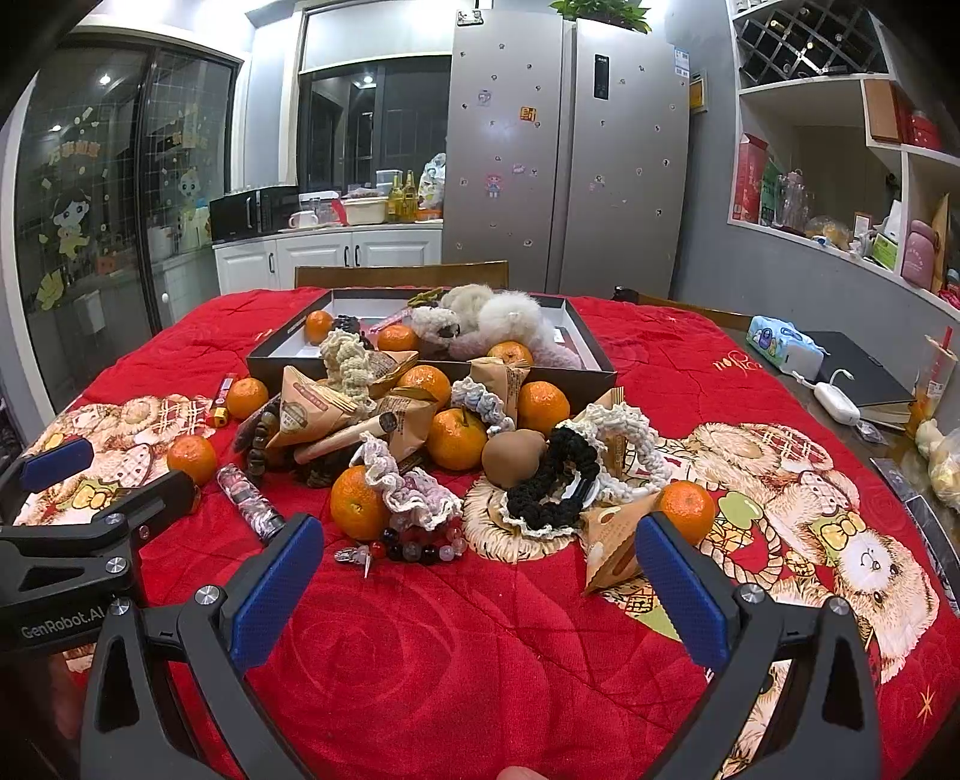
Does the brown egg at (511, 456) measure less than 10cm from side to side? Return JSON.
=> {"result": true}
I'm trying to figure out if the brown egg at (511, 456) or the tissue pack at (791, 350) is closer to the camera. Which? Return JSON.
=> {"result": "brown egg"}
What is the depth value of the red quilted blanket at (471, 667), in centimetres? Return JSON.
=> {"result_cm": 12.5}
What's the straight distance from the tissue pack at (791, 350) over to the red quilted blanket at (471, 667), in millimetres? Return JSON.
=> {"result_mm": 613}
